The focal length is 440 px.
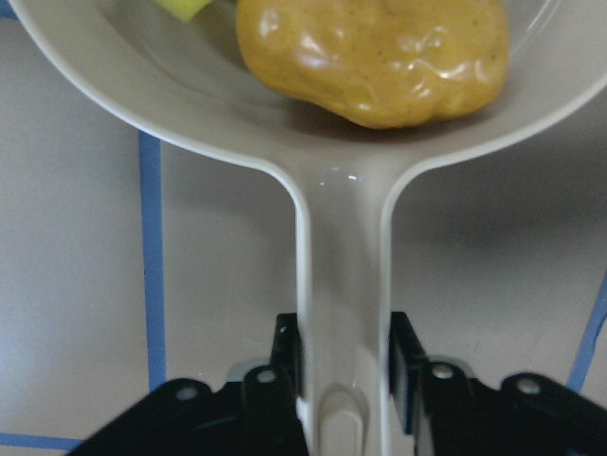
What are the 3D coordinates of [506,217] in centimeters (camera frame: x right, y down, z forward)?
(9.7, -0.5, 21.9)

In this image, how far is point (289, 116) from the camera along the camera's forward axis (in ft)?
0.586

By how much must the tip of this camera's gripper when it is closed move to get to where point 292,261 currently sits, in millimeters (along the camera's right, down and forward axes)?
(-21, -21, 68)

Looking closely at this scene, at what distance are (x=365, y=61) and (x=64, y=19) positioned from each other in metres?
0.097

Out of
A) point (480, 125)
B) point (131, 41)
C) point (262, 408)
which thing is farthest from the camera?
point (131, 41)

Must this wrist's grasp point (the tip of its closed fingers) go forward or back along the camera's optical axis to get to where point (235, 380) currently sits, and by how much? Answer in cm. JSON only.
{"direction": "back", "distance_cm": 4.9}

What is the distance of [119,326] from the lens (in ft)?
0.785

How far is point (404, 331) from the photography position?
13.9 cm

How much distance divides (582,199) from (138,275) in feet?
0.740

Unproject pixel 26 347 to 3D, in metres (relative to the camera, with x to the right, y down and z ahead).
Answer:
(-0.157, 0.066, 0.243)

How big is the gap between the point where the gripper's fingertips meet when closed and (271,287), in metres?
0.079

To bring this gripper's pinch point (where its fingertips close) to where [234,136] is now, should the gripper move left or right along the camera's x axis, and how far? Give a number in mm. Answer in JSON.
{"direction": "left", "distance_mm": 38}

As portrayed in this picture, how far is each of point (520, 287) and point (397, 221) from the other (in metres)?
0.075

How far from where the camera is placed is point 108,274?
22.9 centimetres

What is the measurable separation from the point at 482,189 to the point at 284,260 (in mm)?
104

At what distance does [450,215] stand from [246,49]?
12.6cm

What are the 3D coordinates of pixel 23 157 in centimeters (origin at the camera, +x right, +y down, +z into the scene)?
(-13.7, -3.3, 21.0)

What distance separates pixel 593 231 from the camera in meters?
0.222

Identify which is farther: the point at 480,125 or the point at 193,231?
the point at 193,231

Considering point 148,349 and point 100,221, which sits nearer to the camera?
point 100,221

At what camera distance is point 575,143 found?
208 mm

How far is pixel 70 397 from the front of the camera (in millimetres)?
254

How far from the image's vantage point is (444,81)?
0.140 metres

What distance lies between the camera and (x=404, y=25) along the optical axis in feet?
0.449

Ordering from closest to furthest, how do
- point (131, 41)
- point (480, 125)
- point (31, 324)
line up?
point (480, 125), point (131, 41), point (31, 324)

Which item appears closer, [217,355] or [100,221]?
[100,221]

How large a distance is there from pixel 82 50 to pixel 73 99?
0.069 m
